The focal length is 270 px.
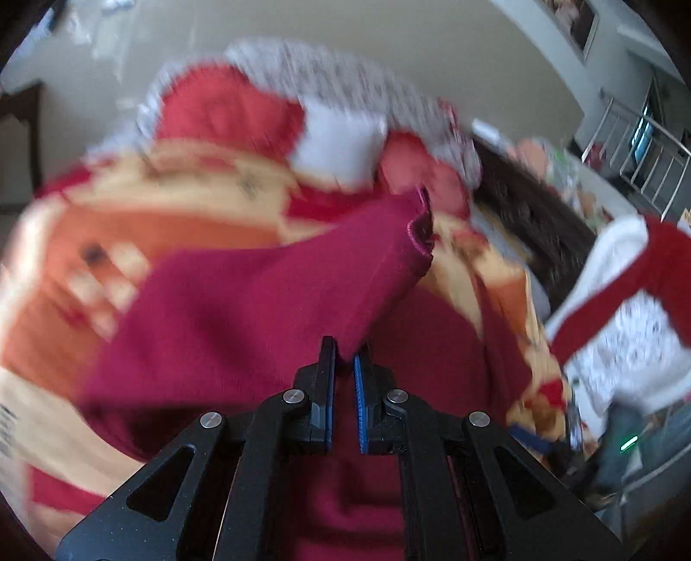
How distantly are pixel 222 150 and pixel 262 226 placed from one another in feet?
0.70

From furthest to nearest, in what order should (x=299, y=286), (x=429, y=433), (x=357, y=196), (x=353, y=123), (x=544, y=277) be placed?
1. (x=544, y=277)
2. (x=353, y=123)
3. (x=357, y=196)
4. (x=299, y=286)
5. (x=429, y=433)

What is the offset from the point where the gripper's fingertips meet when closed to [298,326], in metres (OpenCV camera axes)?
(-0.021, -0.012, 0.001)

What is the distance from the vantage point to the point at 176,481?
0.04 meters

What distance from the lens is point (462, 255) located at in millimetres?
557

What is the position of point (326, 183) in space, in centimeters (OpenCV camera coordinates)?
(-2.8, -18.8, 48.5)

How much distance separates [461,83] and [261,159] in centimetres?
124.9

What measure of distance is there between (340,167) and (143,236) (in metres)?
0.57

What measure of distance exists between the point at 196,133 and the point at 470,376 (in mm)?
711

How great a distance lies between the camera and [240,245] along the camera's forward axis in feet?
0.89

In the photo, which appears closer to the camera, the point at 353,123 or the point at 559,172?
the point at 353,123

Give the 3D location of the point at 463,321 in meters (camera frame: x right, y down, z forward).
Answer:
(0.153, 0.050, 0.307)

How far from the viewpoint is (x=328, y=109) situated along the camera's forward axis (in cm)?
66.7

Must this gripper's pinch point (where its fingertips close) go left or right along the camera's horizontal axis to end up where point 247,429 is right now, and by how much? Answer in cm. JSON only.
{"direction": "left", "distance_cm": 2.7}

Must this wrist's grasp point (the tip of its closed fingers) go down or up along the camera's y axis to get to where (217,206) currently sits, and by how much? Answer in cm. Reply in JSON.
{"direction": "up", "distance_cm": 12.4}

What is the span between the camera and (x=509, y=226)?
109.0cm

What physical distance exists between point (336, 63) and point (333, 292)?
87.2 cm

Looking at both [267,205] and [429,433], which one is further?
[267,205]

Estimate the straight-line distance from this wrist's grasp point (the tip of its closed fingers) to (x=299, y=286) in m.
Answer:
0.04

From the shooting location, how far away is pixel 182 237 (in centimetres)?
24.3

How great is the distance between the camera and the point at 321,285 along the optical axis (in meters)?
0.14

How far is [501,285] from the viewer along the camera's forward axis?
547mm

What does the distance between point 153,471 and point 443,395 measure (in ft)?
0.82

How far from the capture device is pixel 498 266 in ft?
1.85

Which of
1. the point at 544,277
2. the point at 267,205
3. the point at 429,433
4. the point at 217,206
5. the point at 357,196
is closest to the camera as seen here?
the point at 429,433

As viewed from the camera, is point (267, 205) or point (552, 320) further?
point (552, 320)

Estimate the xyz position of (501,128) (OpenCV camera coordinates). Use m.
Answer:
(0.986, -0.944, 1.230)
